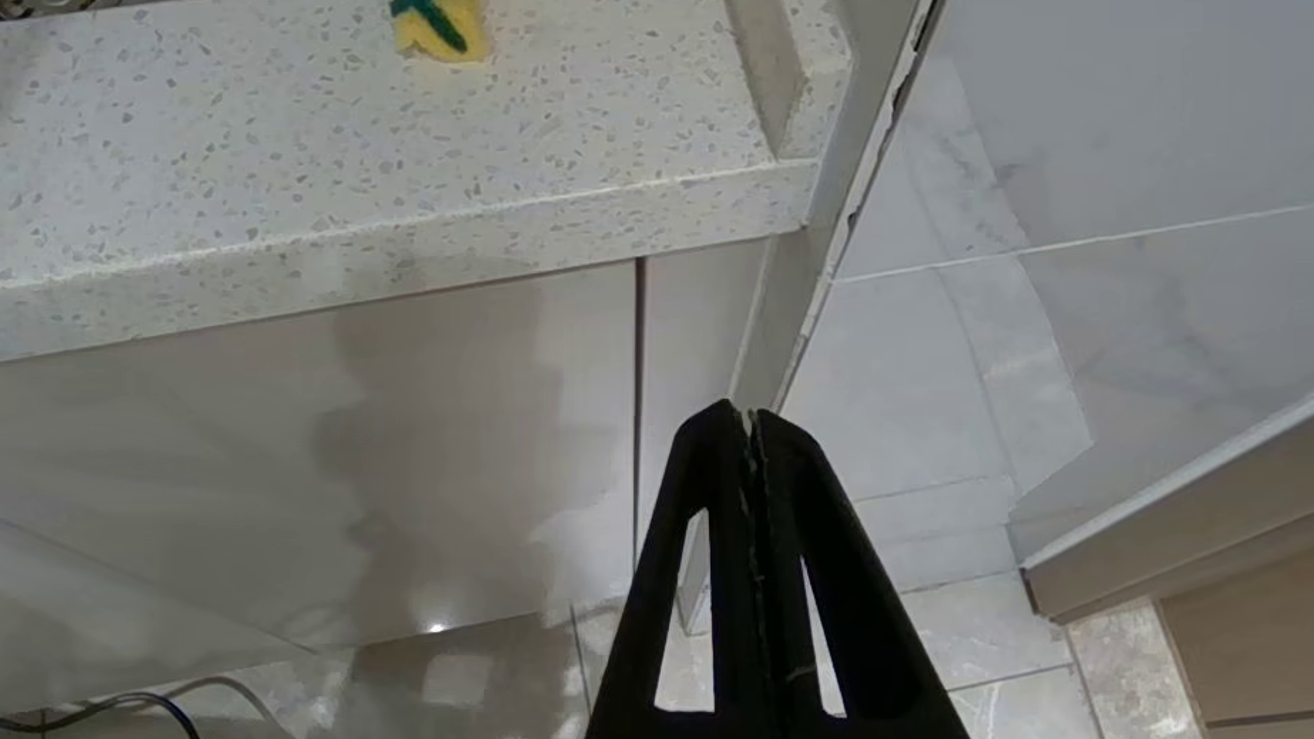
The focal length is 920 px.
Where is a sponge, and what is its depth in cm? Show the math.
Location: (436, 7)
Opposite edges: (392, 11), (480, 11)
Size in pixels = 480 - 392 = 88 px
True size ≈ 2.8 cm
Depth = focal length * true size / size in pixels = 920 * 2.8 / 88 = 29.3 cm
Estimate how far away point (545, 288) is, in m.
0.375
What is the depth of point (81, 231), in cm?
27.7
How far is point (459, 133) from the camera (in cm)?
29.4
